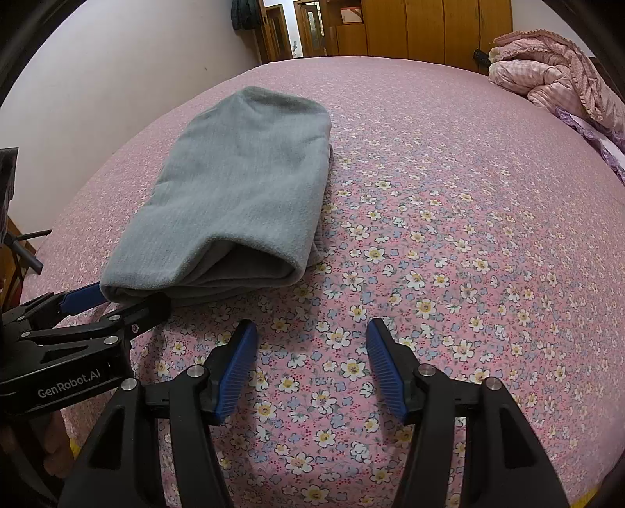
**Question:** Is the pink flowered bed sheet at 449,254 less than 0.07 m out from the lens?
**Answer:** nope

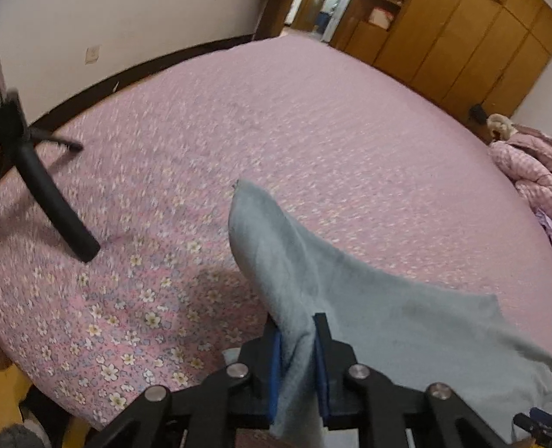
**Question:** Is the grey pants at 391,328 less than 0.4 m out from the lens?
**Answer:** yep

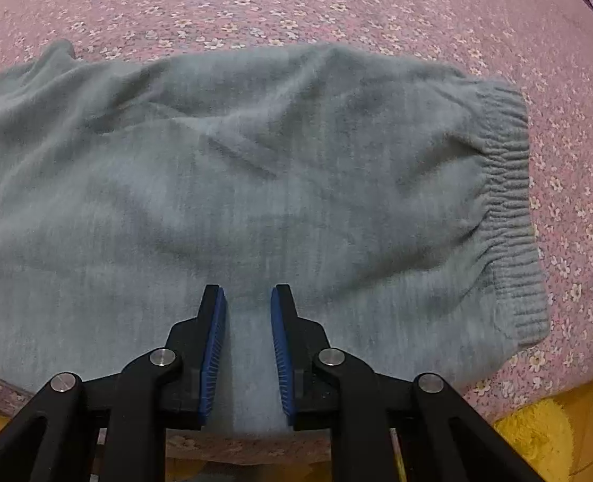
**Question:** Is the waistband at 509,195 less than 0.3 m out from the lens?
**Answer:** yep

